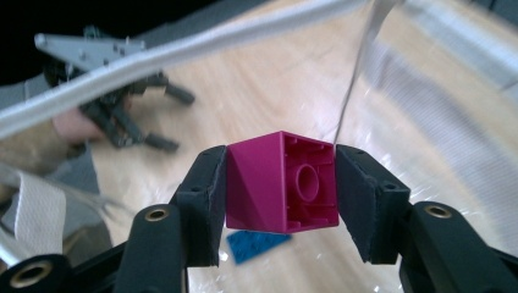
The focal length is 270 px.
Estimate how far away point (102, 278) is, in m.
0.06
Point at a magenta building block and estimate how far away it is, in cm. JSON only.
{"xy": [281, 186], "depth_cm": 8.6}
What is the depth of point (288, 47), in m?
0.41
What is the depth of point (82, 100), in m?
0.14
